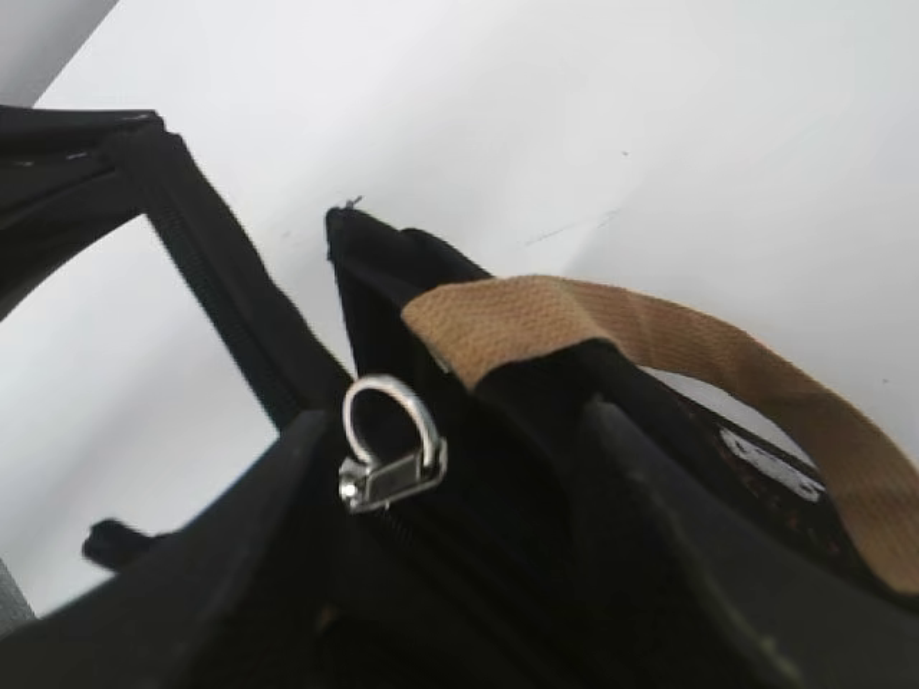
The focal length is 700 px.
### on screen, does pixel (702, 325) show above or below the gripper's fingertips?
Pixel (702, 325) appears above the gripper's fingertips in the 2D image.

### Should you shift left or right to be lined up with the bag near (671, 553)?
For the bag near (671, 553), it's right.

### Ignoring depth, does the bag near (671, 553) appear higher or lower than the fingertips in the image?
The bag near (671, 553) is lower in the image.

